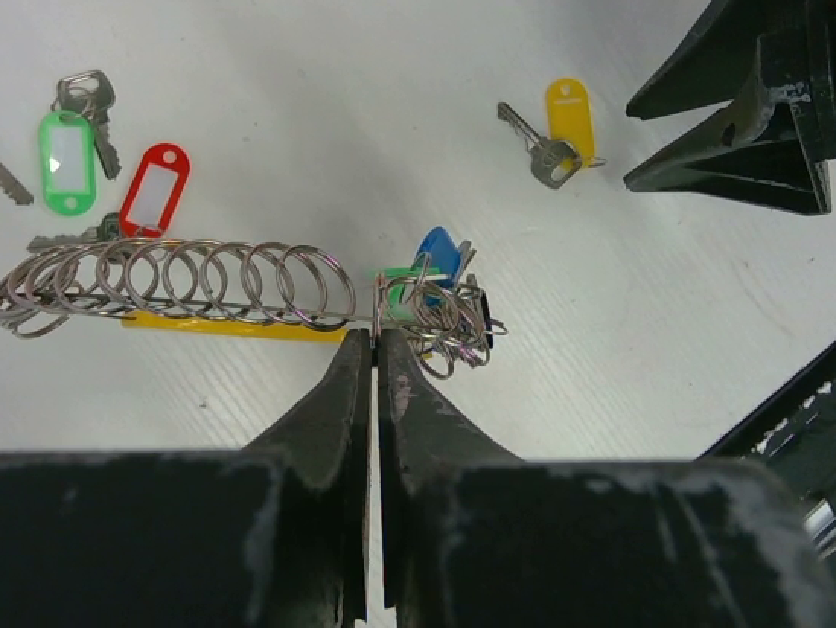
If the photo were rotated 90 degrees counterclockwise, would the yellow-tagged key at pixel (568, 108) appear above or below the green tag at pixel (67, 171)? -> above
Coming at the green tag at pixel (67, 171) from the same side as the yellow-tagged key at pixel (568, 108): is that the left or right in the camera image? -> right
